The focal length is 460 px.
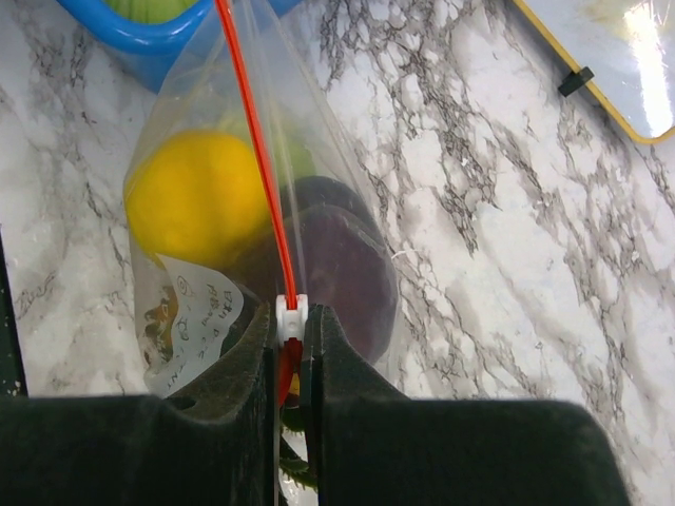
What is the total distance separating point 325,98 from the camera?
0.42 metres

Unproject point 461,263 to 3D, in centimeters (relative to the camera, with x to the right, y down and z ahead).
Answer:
(11.3, 0.9, 42.2)

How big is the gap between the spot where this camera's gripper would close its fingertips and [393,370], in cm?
25.8

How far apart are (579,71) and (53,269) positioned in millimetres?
512

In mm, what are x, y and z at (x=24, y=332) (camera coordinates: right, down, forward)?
(-228, 58, 321)

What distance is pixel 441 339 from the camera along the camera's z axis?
40.3cm

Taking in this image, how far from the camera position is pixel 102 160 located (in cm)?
35.9

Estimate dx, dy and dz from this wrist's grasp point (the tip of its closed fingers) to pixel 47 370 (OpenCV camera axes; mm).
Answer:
(-198, 66, 173)

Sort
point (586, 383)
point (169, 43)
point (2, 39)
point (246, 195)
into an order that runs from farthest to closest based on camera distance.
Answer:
point (586, 383)
point (2, 39)
point (169, 43)
point (246, 195)

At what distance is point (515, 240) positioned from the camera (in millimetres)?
441

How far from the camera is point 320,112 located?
411 millimetres

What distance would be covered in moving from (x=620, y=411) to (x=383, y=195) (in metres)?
0.30

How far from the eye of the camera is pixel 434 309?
16.02 inches

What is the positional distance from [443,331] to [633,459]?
0.22 meters

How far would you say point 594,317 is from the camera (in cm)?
44.7

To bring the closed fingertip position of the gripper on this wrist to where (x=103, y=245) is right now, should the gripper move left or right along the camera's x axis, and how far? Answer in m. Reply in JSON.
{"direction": "left", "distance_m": 0.169}

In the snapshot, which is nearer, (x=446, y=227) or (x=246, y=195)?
(x=246, y=195)

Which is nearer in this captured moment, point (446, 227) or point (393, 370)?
point (393, 370)

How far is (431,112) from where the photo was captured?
445mm

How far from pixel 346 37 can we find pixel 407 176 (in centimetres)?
14.7

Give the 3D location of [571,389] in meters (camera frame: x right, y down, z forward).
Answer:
(0.215, 0.126, 0.426)

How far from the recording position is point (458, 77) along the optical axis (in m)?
0.46

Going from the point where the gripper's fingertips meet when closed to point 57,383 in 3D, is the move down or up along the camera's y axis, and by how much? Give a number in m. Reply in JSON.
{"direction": "down", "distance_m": 0.075}

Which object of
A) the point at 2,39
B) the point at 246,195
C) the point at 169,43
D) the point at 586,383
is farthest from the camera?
the point at 586,383

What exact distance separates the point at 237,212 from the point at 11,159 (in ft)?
0.84

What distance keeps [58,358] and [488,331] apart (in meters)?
0.35

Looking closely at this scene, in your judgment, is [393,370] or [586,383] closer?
[393,370]
